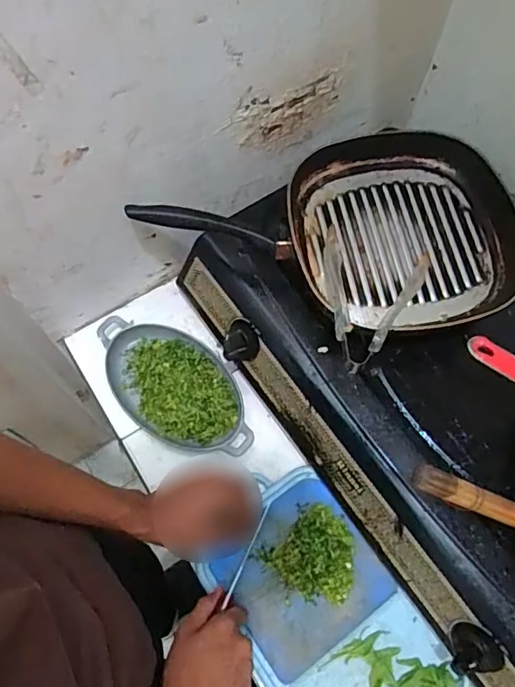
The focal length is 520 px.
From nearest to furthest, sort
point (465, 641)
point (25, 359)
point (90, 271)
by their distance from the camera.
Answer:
point (465, 641) < point (90, 271) < point (25, 359)

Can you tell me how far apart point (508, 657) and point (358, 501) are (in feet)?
0.672

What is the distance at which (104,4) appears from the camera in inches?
15.40

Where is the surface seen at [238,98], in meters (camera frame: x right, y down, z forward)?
(-0.020, -0.261, 0.555)

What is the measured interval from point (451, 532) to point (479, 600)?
0.071 metres

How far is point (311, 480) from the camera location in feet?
2.149

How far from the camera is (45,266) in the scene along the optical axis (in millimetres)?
601

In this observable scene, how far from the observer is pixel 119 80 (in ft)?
1.490

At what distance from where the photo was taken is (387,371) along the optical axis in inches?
23.80

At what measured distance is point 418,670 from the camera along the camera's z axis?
0.593m

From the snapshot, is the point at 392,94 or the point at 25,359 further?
the point at 25,359

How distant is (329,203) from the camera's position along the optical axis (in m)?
0.655

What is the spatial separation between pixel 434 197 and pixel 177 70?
359 mm

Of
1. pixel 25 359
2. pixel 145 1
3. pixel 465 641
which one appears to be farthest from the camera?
pixel 25 359

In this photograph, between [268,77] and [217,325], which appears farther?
[217,325]

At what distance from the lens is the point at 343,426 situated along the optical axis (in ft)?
1.945

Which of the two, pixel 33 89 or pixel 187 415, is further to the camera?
pixel 187 415

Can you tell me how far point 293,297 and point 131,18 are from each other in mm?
335

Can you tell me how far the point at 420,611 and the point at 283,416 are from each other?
27.7 centimetres

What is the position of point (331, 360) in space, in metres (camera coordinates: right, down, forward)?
(0.086, 0.020, 0.610)

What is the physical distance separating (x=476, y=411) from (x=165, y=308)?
442mm

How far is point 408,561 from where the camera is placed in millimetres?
577

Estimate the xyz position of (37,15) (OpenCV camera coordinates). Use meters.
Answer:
(-0.158, -0.236, 0.374)
